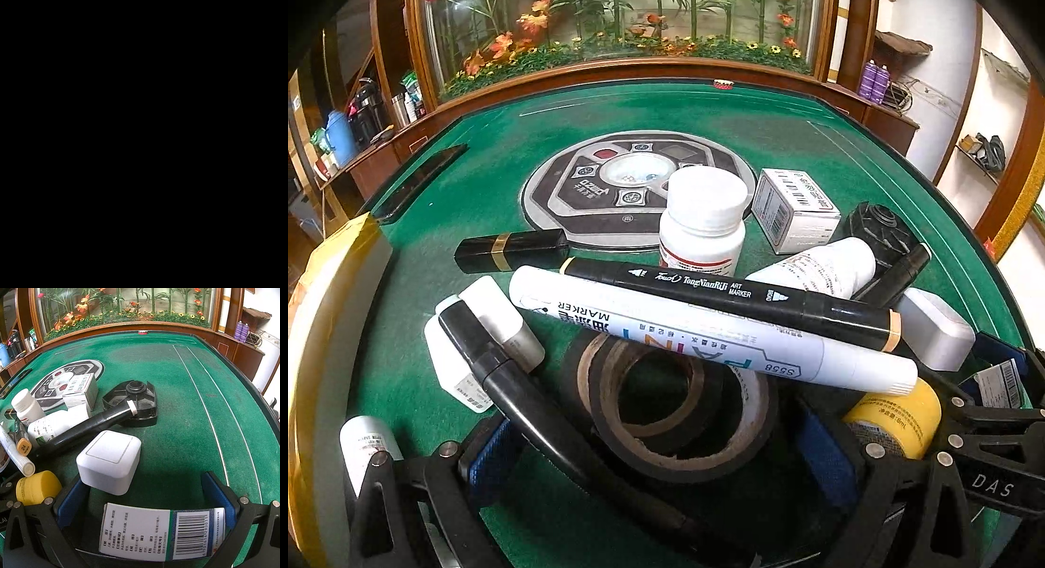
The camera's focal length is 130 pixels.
[request] Is the camera more than 11 cm away from the white rounded box seen at (109, 460)?
[reply] No.
[request] Depth of the spot at (103, 331) minus depth of the spot at (226, 456)? Answer in cm.
[reply] Something like 80.9 cm.
[request] Which is farther out, the white medicine box seen at (162, 533) or the spot at (184, 366)?
[reply] The spot at (184, 366).
